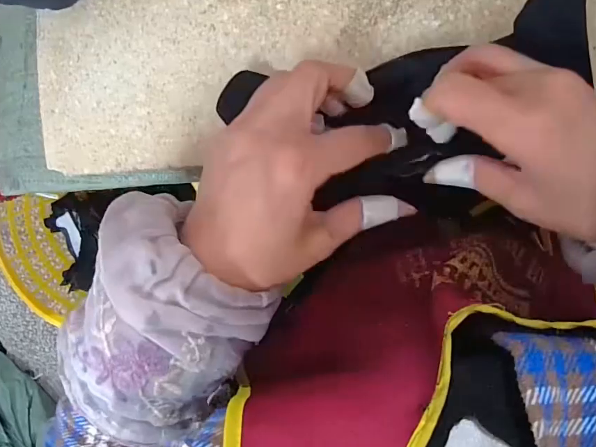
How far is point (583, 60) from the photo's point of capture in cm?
16.6

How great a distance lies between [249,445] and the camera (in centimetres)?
15.8

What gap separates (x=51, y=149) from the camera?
28.4cm

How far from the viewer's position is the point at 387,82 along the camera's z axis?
0.791 feet

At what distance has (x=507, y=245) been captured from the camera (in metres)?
0.257

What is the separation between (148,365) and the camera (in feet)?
0.634

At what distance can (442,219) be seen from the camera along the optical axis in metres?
0.313
